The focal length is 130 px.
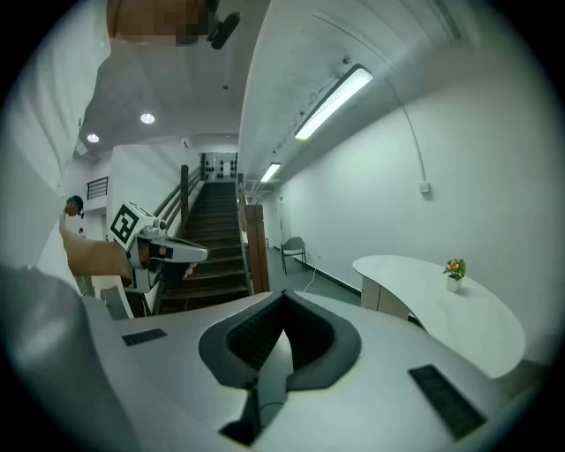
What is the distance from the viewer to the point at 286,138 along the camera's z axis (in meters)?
2.090

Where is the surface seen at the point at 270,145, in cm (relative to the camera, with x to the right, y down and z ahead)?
(-23.0, -147.6, 226.0)

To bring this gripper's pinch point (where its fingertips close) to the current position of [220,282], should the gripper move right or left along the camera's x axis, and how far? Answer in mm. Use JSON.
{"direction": "left", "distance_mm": 857}

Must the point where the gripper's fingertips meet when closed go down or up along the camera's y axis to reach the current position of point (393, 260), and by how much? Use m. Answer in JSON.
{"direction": "down", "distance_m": 0.227}

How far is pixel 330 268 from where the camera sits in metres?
2.068

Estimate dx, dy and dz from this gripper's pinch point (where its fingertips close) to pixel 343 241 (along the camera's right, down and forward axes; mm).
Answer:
(857, 183, 1656)

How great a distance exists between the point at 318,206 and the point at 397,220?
1.341 metres

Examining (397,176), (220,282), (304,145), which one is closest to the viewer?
(397,176)

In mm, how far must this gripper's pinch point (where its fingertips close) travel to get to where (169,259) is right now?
193

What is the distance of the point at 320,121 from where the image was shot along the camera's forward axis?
49.08 inches

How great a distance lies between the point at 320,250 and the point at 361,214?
1.047 meters

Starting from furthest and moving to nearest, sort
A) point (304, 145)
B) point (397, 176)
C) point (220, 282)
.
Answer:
1. point (304, 145)
2. point (220, 282)
3. point (397, 176)

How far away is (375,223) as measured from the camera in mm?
1283

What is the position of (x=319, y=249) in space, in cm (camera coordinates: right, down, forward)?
(64.8, 44.5, 232.6)

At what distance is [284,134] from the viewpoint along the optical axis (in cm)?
199.0

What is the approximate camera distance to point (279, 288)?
201.7cm

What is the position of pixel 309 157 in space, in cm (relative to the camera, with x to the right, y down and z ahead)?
(49.9, -126.9, 234.4)

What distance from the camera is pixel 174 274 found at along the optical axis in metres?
0.192

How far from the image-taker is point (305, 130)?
55.66 inches

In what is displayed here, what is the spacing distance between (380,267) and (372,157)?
1.160m

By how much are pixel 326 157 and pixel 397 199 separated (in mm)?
1291

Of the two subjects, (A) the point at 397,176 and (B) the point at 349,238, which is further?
(B) the point at 349,238

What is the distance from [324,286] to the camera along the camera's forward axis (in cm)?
192.7

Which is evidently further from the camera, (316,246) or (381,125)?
(316,246)

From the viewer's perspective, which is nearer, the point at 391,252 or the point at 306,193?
the point at 391,252

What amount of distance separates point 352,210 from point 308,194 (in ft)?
3.504

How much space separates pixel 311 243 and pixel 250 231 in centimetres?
160.4
